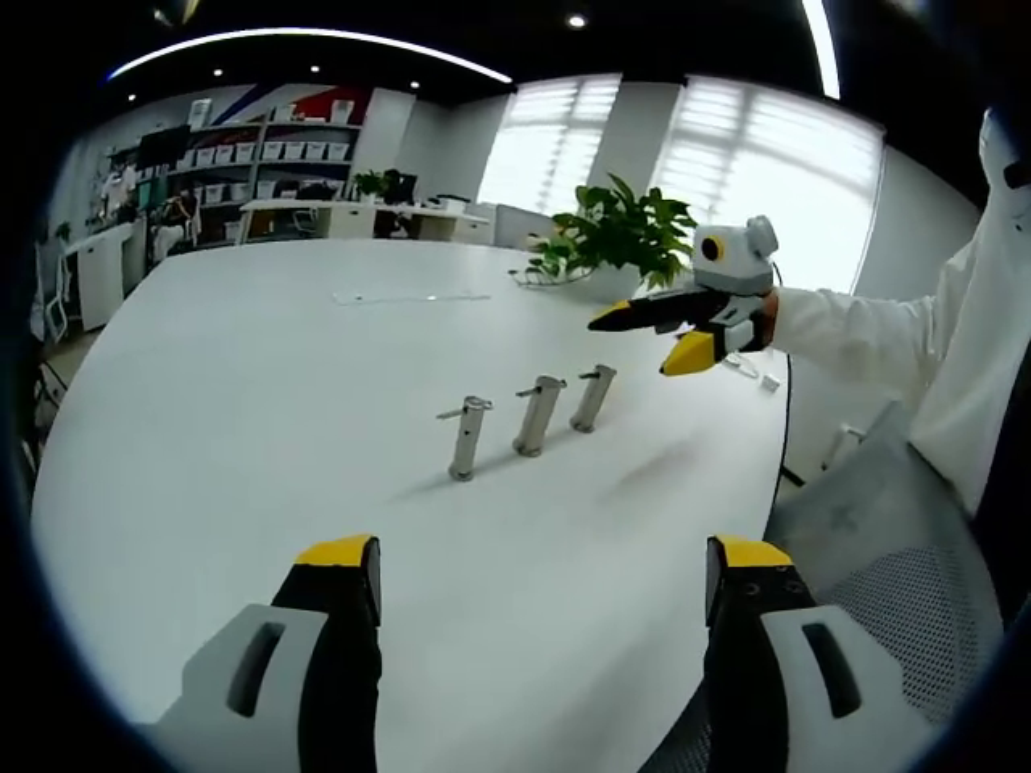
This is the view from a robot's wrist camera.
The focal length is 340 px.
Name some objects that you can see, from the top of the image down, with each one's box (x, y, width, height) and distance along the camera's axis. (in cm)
1. white window blind: [478, 76, 142, 138]; 289.2 cm
2. white storage box: [304, 142, 23, 17]; 297.2 cm
3. white storage box: [327, 142, 23, 19]; 318.7 cm
4. green potted plant: [354, 171, 29, 32]; 244.6 cm
5. green potted plant: [525, 174, 171, 129]; 79.0 cm
6. white desk: [237, 198, 253, 47]; 309.4 cm
7. silver metal cylinder: [570, 364, 47, 69]; 30.6 cm
8. silver metal cylinder: [512, 375, 53, 82]; 25.0 cm
9. silver metal cylinder: [437, 396, 56, 86]; 20.5 cm

